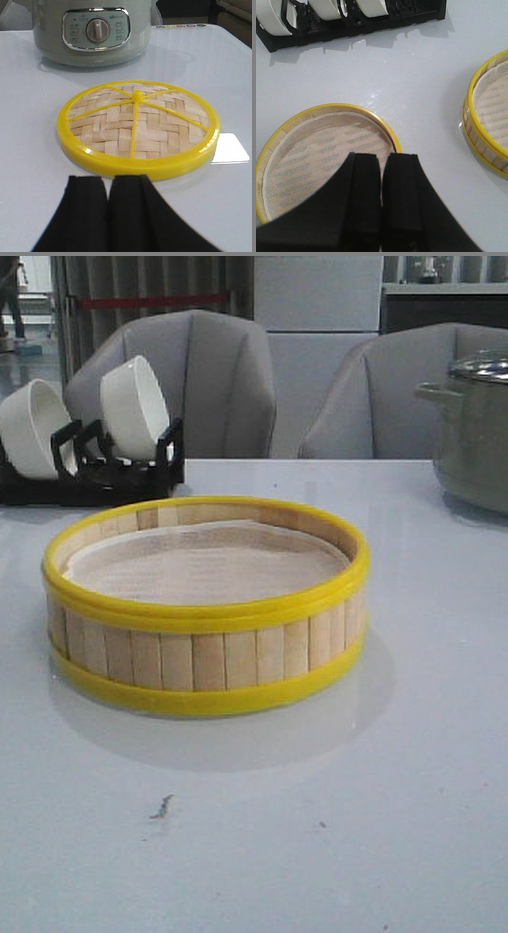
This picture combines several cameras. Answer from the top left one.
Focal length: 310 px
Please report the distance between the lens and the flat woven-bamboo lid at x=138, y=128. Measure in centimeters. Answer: around 37.6 centimeters
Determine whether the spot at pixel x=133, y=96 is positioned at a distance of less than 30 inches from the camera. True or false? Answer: true
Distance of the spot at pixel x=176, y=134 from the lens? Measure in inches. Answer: around 14.9 inches
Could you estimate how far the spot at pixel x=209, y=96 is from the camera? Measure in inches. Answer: around 20.5 inches
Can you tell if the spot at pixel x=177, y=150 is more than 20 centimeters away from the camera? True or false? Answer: true
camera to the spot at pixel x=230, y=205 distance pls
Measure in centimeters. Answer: around 32.6 centimeters
